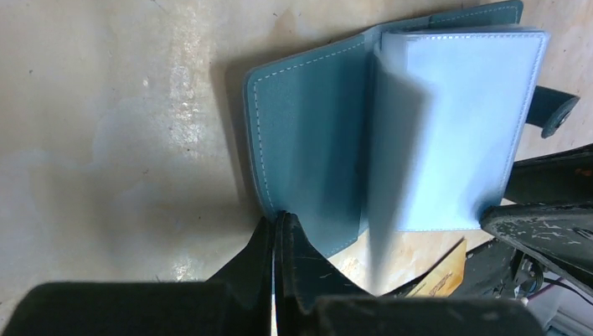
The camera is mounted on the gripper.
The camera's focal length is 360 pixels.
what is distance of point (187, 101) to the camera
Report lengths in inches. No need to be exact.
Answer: 4
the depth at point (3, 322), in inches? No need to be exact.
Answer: 4
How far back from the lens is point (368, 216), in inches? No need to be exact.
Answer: 7
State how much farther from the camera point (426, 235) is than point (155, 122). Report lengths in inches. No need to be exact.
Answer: 6
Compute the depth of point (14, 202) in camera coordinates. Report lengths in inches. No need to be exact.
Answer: 4
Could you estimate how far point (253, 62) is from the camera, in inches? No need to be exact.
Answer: 5
